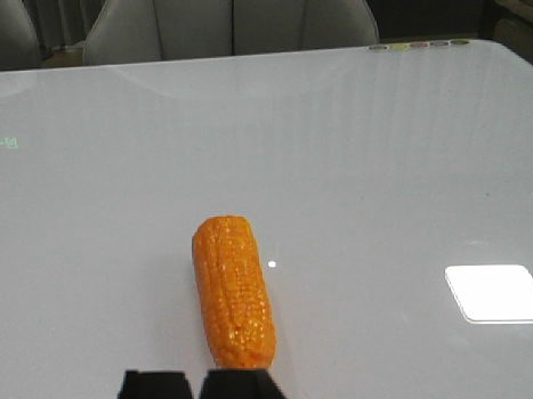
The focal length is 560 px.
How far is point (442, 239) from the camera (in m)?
0.42
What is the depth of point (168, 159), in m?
0.57
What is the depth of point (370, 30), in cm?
87.6
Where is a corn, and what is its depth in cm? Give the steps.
Location: (231, 284)
Edges: (200, 300), (265, 287)
Span in pixels = √((265 − 200)² + (300 − 287)²) = 66 px
Physical span ≈ 3.9 cm
Distance from the camera = focal length × physical span ÷ span in pixels = 560 × 3.9 ÷ 66 = 33.1 cm
